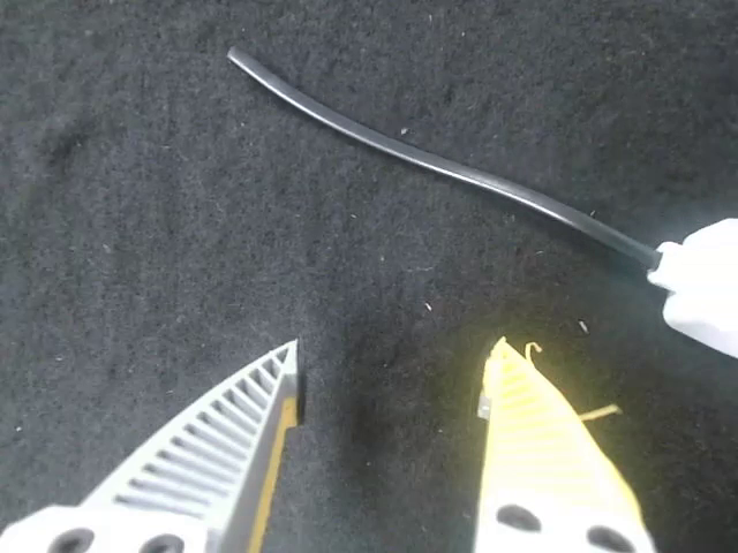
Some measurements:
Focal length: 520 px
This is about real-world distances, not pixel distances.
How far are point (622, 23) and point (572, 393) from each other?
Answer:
10.6 cm
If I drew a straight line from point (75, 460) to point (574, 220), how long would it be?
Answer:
15.4 cm
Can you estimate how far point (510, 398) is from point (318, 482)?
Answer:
6.4 cm
